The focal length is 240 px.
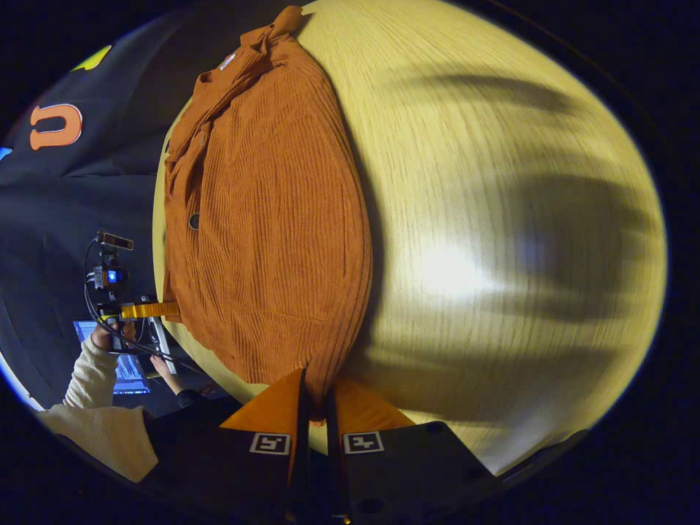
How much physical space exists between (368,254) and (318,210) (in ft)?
0.14

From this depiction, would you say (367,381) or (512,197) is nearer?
(512,197)

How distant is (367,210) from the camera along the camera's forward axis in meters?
0.12

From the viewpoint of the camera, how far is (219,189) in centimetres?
19.0

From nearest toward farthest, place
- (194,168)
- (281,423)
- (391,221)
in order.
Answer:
(281,423) < (391,221) < (194,168)

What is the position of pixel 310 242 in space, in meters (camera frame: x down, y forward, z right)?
(-0.013, 0.135, -0.023)

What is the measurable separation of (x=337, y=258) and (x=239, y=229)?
0.324 feet

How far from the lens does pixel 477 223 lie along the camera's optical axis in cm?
9.2

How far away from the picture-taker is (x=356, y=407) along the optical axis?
3.48 inches

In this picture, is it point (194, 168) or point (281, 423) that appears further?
point (194, 168)

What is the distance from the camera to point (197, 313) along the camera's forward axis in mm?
235

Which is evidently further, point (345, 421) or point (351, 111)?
point (351, 111)

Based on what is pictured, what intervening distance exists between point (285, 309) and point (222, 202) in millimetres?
129

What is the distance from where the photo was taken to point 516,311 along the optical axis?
82mm

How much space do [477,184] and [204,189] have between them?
235 millimetres

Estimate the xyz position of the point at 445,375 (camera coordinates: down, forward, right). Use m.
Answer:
(0.064, 0.100, 0.051)

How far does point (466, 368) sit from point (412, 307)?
4.6cm

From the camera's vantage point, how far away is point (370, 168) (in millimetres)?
118

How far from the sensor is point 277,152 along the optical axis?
146 millimetres

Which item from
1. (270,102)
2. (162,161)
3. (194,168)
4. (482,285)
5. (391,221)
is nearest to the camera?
(482,285)

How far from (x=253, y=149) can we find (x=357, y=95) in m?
0.10

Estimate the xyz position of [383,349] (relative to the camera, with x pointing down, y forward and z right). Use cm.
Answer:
(5.4, 12.0, 1.9)

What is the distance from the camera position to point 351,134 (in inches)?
4.84
